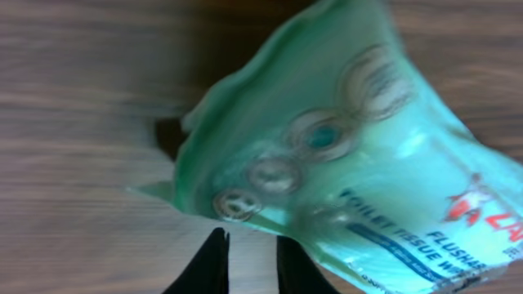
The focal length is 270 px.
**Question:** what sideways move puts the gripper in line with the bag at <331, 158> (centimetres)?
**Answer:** 2.1 cm to the right

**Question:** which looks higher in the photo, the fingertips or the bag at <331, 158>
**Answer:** the bag at <331, 158>

